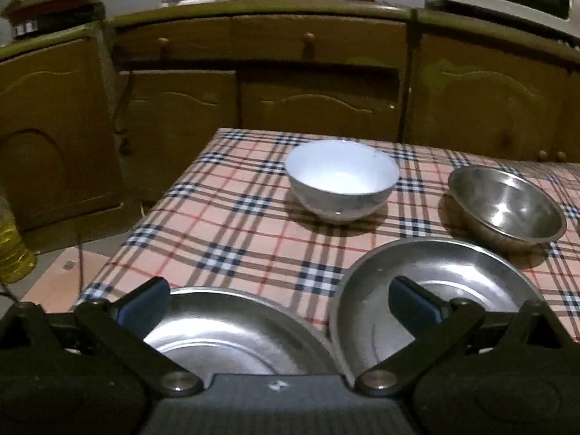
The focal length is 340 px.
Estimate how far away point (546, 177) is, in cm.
48.4
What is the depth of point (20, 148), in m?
0.775
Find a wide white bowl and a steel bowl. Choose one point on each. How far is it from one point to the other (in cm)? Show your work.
Wide white bowl: at (341, 180), depth: about 42.5 cm
Steel bowl: at (505, 209), depth: about 39.5 cm
Gap in the image plane: about 23.7 cm
Depth gap = 42.5 - 39.5 = 3.0 cm
Straight-line distance = sqrt(gap in the image plane^2 + depth gap^2) = sqrt(23.7^2 + 3.0^2) = 23.9 cm
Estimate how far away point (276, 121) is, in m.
0.798
